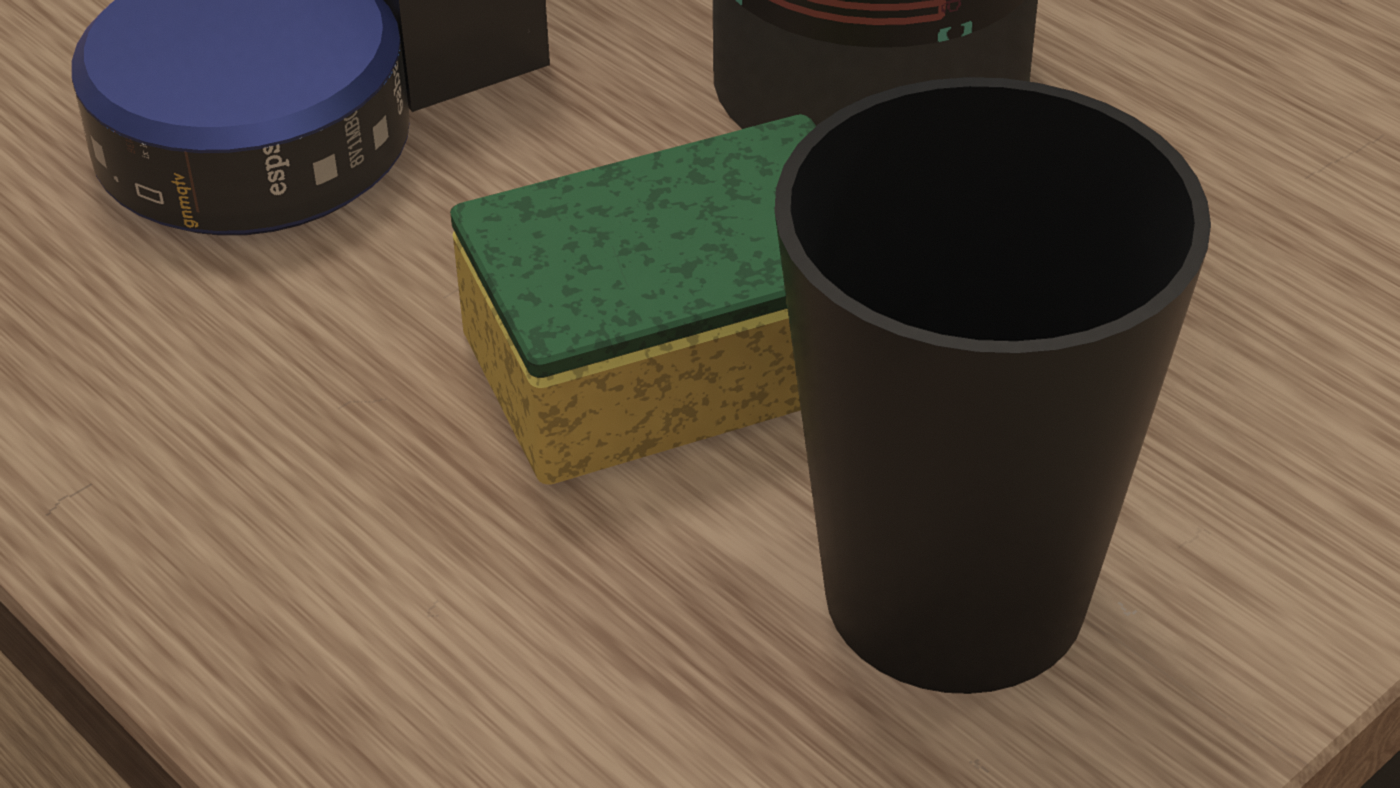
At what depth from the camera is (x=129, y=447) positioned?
0.557 meters

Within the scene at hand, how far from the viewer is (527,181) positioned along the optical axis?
2.059ft

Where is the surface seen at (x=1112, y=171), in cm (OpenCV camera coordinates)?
(8.2, -4.4, 47.1)

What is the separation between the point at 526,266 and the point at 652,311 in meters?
0.033

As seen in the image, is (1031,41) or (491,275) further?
(1031,41)

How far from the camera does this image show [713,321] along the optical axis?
530 millimetres

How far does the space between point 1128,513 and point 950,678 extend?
0.069 metres

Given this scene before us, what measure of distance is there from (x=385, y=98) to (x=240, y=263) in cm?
5.6

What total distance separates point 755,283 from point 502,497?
76mm

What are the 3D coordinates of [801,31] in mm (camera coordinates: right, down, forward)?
(26, -92, 604)

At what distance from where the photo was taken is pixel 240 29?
61.9cm

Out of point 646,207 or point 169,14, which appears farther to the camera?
point 169,14

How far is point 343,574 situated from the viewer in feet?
1.730

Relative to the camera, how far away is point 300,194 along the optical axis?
60.4cm

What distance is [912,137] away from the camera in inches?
18.81

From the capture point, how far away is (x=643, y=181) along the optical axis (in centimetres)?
56.2

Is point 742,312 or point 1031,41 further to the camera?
point 1031,41
